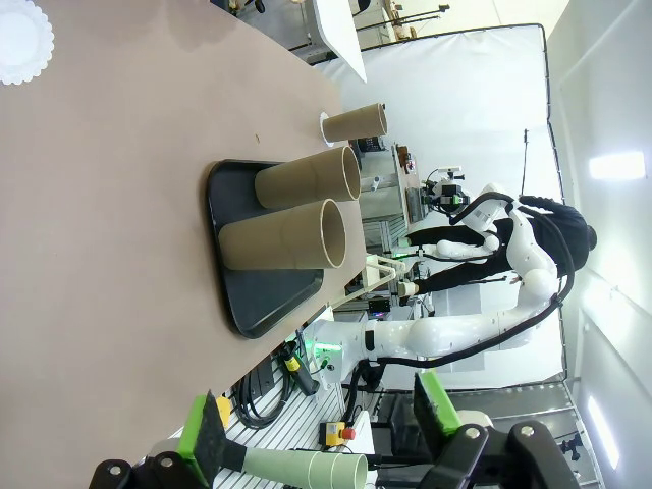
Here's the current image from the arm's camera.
Q: How far off is the point at x=462, y=50 from whoever took this picture?
A: It's 2.495 meters away.
Q: How far is the point at x=215, y=305 from me, looking through this camera?
A: I'd say 0.460 meters.
Q: How far off is the point at x=327, y=224 from whoever took this picture?
A: It's about 0.465 meters away.
Q: What distance separates the point at x=481, y=76 from the camera?
A: About 2.535 meters.
Q: Hey, which is nearer the camera, the point at x=629, y=195 or the point at x=88, y=350?
A: I'd say the point at x=88, y=350.
Q: Camera distance of the point at x=240, y=61?
A: Depth: 0.565 meters.
Q: If you stretched a string from the point at x=629, y=195 straight to the point at x=215, y=305, how long would it be?
A: Around 2.959 meters.
Q: The point at x=88, y=350 from the point at x=240, y=61, distance?
A: It's about 0.509 meters.
